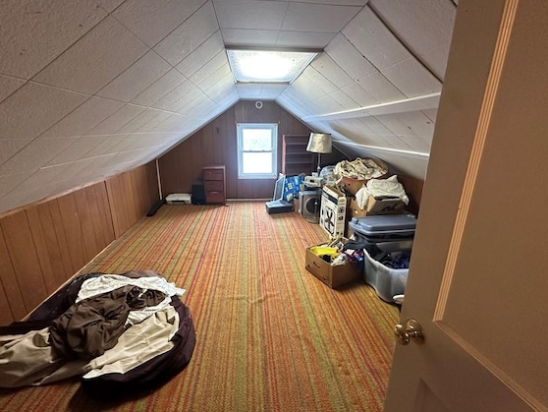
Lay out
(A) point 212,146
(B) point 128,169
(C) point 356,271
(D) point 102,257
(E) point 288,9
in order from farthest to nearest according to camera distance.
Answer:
(A) point 212,146, (B) point 128,169, (D) point 102,257, (C) point 356,271, (E) point 288,9

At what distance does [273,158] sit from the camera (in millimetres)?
5189

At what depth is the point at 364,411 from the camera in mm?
1406

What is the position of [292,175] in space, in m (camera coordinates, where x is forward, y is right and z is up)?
(4.98, 0.33, 0.57)

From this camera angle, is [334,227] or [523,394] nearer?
[523,394]

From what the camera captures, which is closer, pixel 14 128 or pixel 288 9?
pixel 14 128

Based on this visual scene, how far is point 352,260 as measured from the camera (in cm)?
243

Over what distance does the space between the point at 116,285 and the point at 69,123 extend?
52.6 inches

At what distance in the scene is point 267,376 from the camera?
5.20ft

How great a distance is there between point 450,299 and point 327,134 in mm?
3771

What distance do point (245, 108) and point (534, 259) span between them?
483 cm

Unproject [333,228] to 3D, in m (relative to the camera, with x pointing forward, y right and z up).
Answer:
(3.40, 0.75, -0.28)

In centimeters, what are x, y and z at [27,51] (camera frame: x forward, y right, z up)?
(71, -67, 42)

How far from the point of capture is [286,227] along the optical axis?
12.6ft

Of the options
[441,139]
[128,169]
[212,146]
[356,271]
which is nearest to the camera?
[441,139]

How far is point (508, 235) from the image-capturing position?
495 mm

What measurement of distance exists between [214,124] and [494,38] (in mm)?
4756

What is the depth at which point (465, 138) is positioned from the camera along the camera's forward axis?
21.9 inches

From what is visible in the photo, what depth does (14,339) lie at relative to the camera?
5.27 ft

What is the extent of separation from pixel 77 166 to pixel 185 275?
1.29 meters

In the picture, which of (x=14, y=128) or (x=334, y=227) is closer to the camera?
(x=14, y=128)

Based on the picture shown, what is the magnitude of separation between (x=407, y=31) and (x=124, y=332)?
7.27ft

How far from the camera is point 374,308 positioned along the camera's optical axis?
2.16 metres
